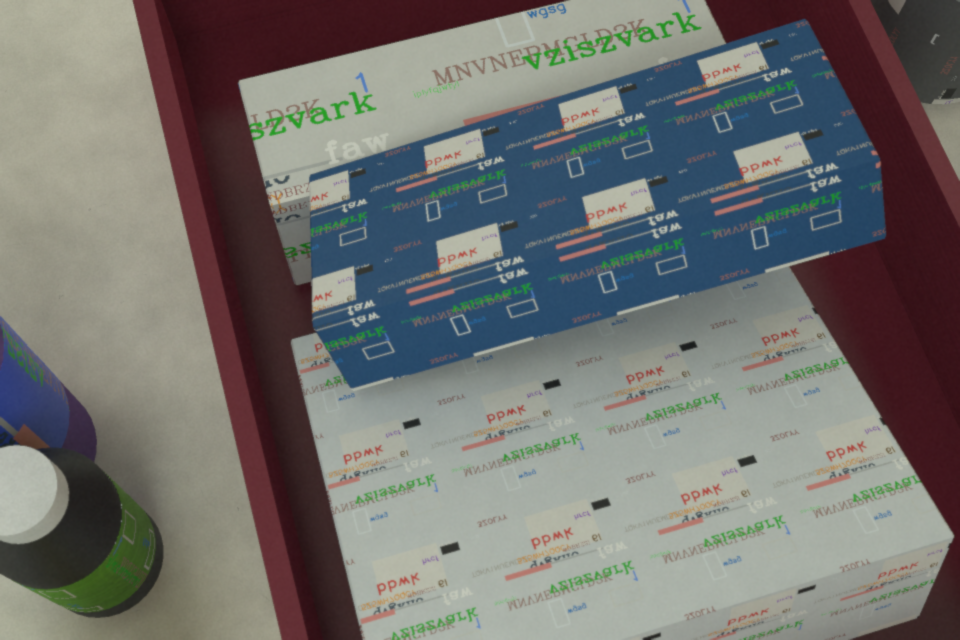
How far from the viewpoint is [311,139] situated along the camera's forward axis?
501 millimetres

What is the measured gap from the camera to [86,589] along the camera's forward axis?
1.483ft

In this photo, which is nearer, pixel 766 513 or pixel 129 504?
pixel 766 513

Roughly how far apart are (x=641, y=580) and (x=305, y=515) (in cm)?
16.5

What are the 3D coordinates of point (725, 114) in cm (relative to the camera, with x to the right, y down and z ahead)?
(8.8, -7.4, 44.4)

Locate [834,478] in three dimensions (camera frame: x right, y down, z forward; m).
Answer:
(0.122, 0.054, 0.425)

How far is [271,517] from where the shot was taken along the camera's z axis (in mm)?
441

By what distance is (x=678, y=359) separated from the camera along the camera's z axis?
18.21 inches

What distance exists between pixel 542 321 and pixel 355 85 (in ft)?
0.456

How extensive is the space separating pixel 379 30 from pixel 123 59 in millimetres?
124

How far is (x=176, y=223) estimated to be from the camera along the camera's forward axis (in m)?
0.567

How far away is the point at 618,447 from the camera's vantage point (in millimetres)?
440

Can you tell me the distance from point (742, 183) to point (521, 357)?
10.7 cm

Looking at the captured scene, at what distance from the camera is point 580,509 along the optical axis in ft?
1.396

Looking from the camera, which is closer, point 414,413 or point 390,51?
point 414,413

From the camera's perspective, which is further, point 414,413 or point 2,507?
point 414,413

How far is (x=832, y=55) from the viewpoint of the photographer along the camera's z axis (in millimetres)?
556
